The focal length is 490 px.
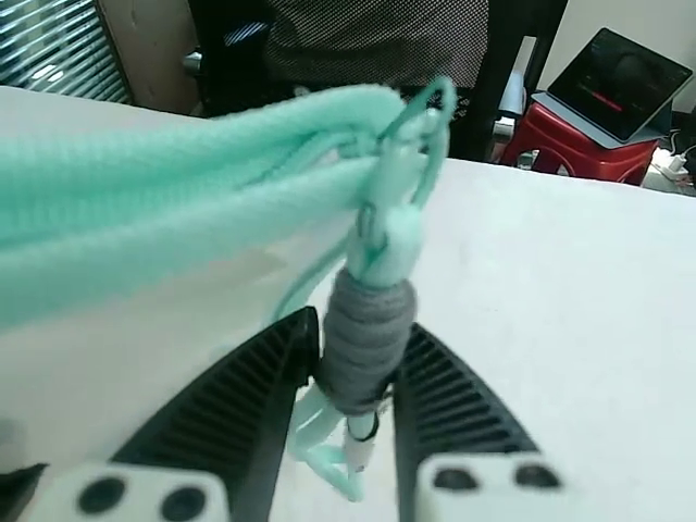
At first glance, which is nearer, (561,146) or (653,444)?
(653,444)

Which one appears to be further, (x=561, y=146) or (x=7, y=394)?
(x=561, y=146)

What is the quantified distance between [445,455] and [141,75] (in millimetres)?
1217

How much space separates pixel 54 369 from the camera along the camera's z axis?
257mm

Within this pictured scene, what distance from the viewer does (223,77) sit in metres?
0.731

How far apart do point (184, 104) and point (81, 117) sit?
876 millimetres

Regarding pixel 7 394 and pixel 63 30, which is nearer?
pixel 7 394

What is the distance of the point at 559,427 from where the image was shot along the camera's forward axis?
0.270m

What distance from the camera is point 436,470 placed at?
0.078 m

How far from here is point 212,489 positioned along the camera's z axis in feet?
0.238

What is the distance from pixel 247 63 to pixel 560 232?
1.724ft

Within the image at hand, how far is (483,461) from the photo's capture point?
79mm

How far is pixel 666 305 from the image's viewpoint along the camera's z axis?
34.6 cm

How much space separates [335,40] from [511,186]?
1.176 ft

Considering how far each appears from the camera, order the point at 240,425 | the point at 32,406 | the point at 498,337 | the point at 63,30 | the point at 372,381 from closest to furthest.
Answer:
1. the point at 240,425
2. the point at 372,381
3. the point at 32,406
4. the point at 498,337
5. the point at 63,30

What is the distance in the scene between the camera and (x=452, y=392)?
101 millimetres

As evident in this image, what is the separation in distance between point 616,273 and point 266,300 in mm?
254

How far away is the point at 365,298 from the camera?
0.110 metres

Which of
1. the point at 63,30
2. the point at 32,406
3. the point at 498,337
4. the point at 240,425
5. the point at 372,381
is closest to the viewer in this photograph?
the point at 240,425

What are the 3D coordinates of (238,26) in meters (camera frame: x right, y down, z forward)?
(-0.166, -0.324, 0.681)

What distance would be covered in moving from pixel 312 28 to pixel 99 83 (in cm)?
59.6

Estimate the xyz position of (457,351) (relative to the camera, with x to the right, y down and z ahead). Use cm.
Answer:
(5.9, 5.5, 29.6)

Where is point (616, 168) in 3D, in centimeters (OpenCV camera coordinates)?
(53.5, -19.4, 102.5)
